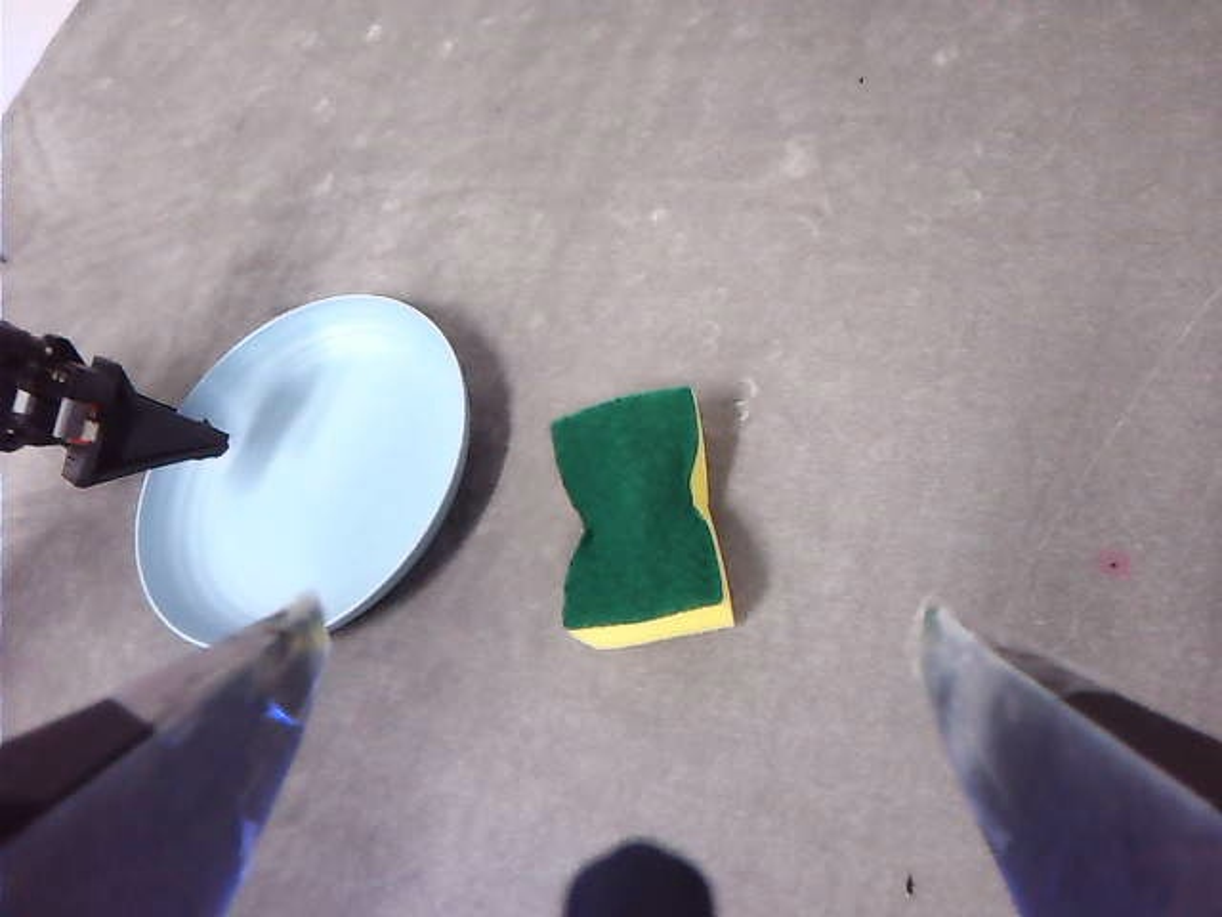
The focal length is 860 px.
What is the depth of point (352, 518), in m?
0.44
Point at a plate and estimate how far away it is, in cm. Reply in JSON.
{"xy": [337, 402], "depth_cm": 47.7}
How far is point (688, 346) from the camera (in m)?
0.41
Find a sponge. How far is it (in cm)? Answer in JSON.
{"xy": [646, 572], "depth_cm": 33.6}
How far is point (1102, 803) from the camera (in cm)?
8.6
